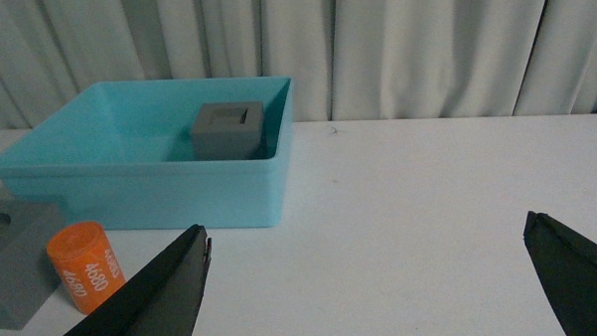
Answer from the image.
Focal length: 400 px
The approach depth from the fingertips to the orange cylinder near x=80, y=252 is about 0.169 m.
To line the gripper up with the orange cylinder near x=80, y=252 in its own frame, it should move 0.215 m left and 0.187 m down.
